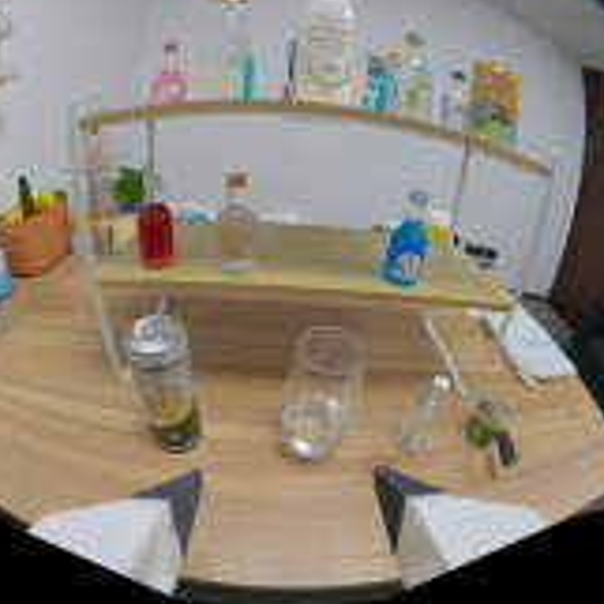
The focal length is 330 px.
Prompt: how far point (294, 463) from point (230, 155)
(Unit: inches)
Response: approximately 78 inches

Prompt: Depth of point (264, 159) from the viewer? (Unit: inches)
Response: approximately 76 inches

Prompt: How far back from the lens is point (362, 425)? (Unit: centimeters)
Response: approximately 37 centimeters

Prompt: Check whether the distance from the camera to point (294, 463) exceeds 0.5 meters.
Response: no

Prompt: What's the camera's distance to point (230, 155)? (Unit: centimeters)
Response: approximately 190 centimeters

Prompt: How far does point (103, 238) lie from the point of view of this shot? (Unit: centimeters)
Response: approximately 69 centimeters

